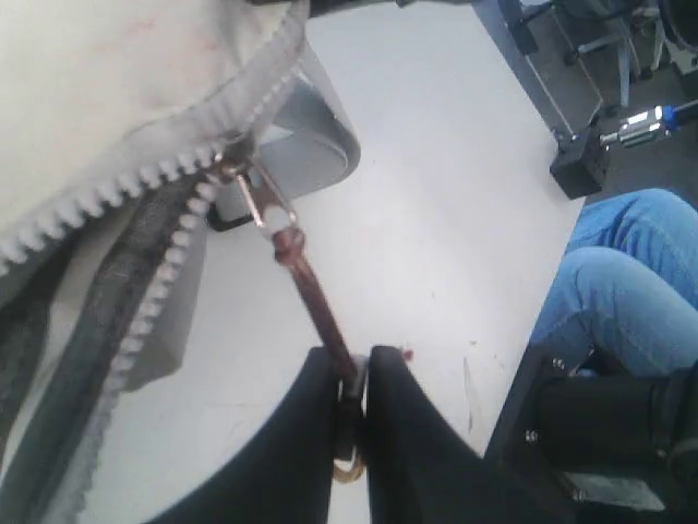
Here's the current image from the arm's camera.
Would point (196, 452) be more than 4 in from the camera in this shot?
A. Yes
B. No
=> A
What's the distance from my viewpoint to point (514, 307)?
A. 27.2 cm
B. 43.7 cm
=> B
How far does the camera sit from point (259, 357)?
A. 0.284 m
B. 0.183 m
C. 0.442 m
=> A
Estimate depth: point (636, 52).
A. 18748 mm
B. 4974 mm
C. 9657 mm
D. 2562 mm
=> D
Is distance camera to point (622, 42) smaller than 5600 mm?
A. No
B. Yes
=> B
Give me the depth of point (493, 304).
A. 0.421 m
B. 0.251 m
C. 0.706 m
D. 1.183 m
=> A
